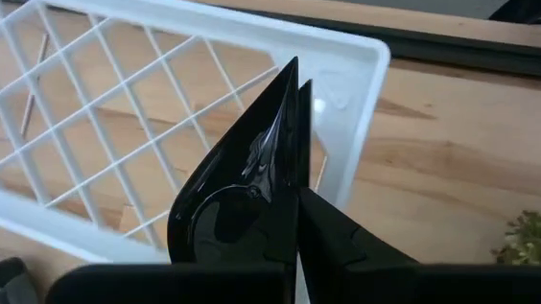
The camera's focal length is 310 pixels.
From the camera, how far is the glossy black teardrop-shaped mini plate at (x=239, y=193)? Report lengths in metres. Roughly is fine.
0.11 m
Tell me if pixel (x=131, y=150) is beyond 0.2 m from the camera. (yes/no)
yes
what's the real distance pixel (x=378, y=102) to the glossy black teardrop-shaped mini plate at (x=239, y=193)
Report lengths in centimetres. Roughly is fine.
21 cm
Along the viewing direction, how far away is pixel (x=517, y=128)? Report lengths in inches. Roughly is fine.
10 in
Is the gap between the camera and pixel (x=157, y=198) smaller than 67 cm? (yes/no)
yes
